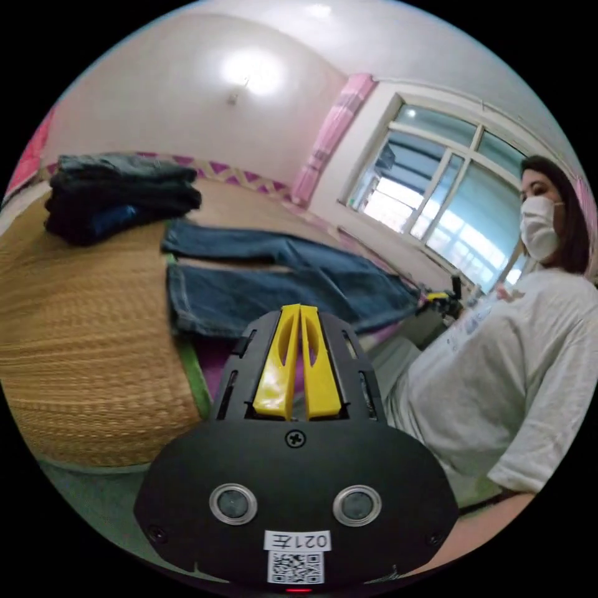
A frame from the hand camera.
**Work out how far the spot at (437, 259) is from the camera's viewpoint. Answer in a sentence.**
From the lens, the spot at (437, 259) is about 4.4 ft away.

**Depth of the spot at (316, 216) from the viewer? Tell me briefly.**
The spot at (316, 216) sits 6.7 ft from the camera.

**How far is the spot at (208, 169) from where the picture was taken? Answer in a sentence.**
Seen from the camera, the spot at (208, 169) lies at a depth of 4.6 ft.

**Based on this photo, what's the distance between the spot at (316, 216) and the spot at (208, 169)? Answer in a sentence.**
The estimated distance from the spot at (208, 169) to the spot at (316, 216) is 4.6 ft.

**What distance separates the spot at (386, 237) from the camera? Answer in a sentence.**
The distance from the camera to the spot at (386, 237) is 5.3 ft.

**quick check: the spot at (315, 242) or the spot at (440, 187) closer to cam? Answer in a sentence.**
Between the spot at (315, 242) and the spot at (440, 187), the lens is nearest to the spot at (315, 242).

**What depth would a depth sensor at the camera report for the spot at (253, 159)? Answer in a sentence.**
The spot at (253, 159) has a depth from the camera of 5.4 ft.

